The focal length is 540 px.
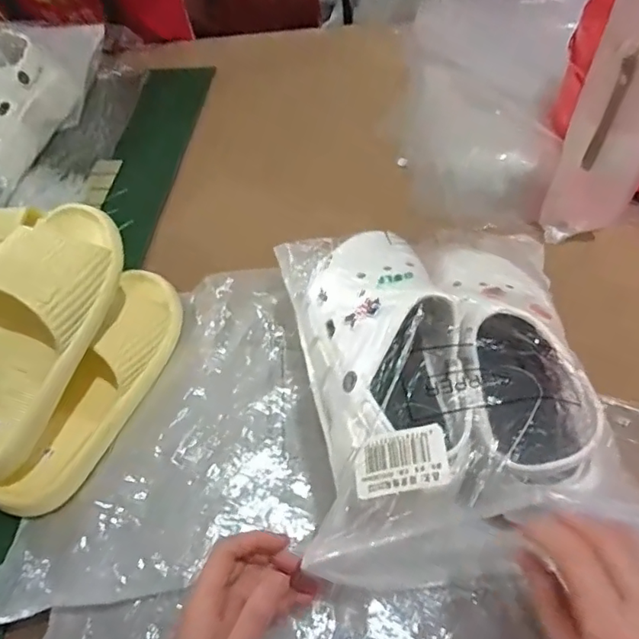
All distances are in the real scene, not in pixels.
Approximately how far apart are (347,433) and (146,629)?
0.219 m

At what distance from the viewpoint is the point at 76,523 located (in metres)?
0.430

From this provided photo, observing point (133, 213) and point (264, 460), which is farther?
point (133, 213)

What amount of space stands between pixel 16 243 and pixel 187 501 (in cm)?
26.9

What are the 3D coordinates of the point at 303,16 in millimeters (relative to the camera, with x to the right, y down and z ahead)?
(-35, -739, 1425)

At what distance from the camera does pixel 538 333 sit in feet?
1.249

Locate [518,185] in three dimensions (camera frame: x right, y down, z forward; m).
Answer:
(0.242, -0.158, 0.656)

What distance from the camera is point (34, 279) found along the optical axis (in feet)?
1.500

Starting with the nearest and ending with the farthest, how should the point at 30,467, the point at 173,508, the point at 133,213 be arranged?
the point at 173,508 < the point at 30,467 < the point at 133,213

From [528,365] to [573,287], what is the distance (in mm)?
252

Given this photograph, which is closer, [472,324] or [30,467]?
[472,324]

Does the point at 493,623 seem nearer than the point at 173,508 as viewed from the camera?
Yes

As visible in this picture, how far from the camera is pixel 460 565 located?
1.205 feet

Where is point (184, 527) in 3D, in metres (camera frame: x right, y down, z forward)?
(-0.106, 0.165, 0.414)

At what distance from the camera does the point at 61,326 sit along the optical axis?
1.499ft

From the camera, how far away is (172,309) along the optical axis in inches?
22.52

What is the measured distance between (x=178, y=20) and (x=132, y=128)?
0.327 meters

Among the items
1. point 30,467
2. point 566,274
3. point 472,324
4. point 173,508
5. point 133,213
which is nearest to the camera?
point 472,324

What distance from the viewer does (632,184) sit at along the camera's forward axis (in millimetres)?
536

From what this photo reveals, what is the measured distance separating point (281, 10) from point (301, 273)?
3.840 feet

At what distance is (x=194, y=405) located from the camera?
482 mm

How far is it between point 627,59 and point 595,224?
16.1cm

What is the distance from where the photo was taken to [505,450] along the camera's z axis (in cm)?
30.8
